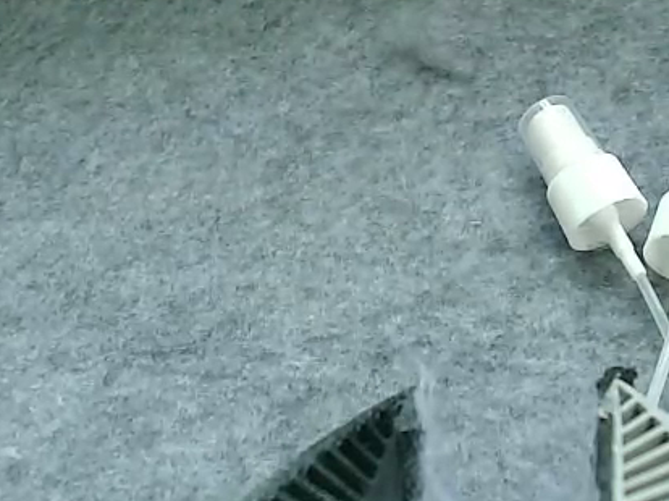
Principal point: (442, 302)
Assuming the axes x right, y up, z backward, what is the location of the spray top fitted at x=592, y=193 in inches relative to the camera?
[1.5, 1.1, -7.5]
